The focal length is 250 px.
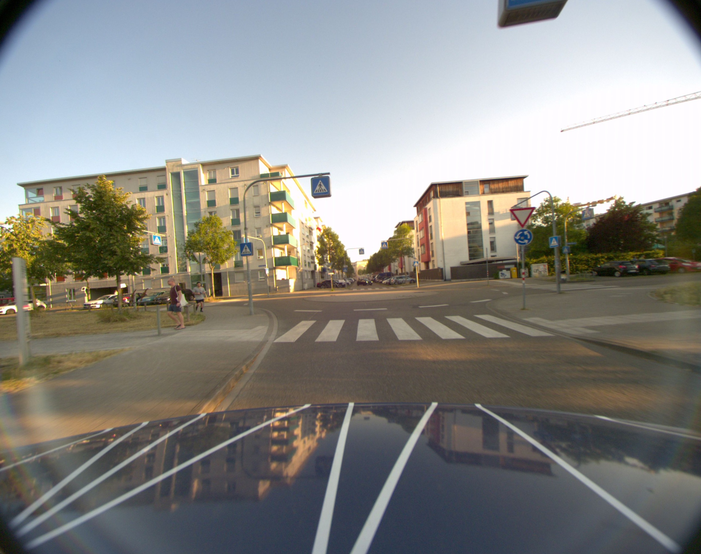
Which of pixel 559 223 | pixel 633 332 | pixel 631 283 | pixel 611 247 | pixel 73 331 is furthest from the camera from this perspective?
pixel 611 247

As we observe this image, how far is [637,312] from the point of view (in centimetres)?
772

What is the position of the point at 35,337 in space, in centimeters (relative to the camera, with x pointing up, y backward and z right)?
(-220, -944, -1215)

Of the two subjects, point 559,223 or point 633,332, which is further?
point 559,223

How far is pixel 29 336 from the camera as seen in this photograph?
9746mm

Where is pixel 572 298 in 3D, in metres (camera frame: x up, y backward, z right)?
(-0.91, -12.17, 10.91)

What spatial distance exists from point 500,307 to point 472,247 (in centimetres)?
3064

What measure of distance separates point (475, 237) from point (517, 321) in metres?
35.6

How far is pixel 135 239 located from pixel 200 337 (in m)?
8.88

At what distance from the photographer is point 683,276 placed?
2057 cm

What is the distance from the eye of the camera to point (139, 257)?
1148 cm

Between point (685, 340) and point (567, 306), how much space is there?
5.54m

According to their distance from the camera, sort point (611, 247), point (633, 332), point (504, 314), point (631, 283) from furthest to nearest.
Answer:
1. point (611, 247)
2. point (631, 283)
3. point (504, 314)
4. point (633, 332)

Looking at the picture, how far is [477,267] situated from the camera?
30.1 metres

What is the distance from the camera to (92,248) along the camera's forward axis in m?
11.3

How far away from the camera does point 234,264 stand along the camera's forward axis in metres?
32.9

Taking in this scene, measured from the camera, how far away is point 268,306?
16.2 metres

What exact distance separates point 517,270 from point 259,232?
33.2m

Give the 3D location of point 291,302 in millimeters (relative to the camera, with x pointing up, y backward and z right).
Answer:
(-1668, -18439, -4505)

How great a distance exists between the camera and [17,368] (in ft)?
17.6

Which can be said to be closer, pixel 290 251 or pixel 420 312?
pixel 420 312

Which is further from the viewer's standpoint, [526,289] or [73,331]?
[526,289]

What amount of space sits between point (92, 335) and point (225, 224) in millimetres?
26485
